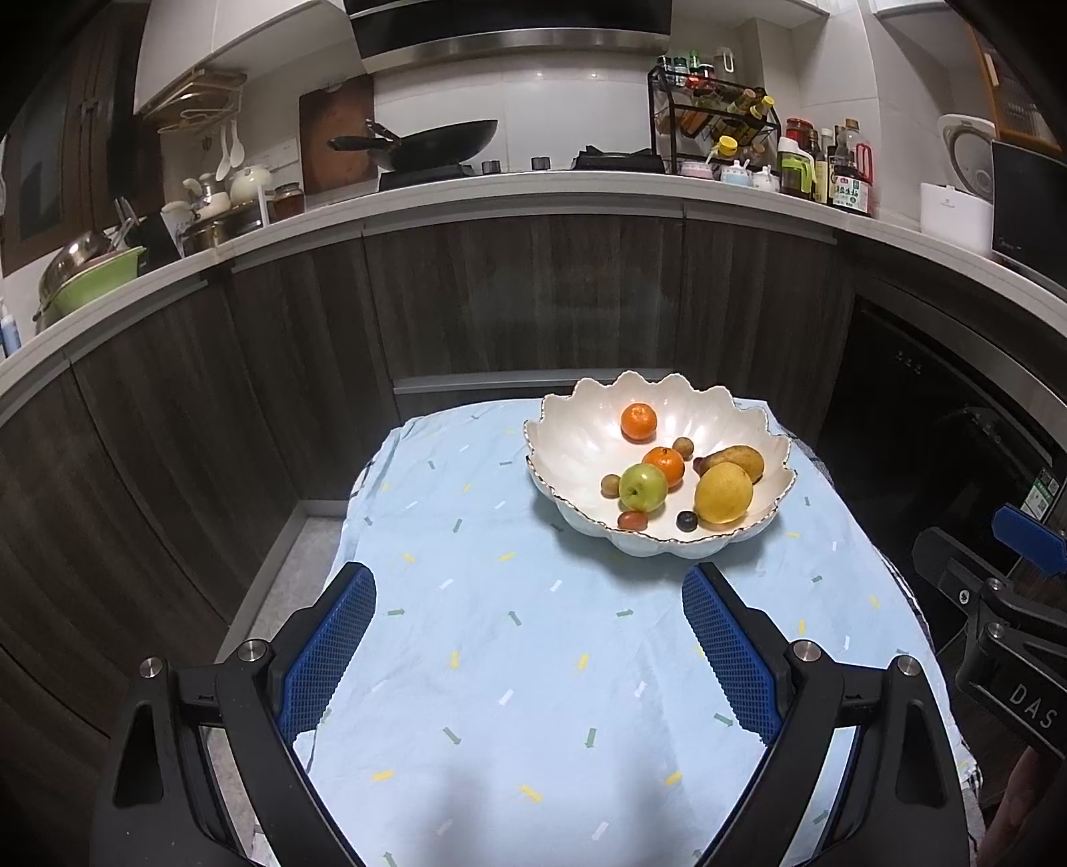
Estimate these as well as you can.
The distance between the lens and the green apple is 14.6 inches.
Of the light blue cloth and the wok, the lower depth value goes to the light blue cloth.
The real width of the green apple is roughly 1.8 inches.
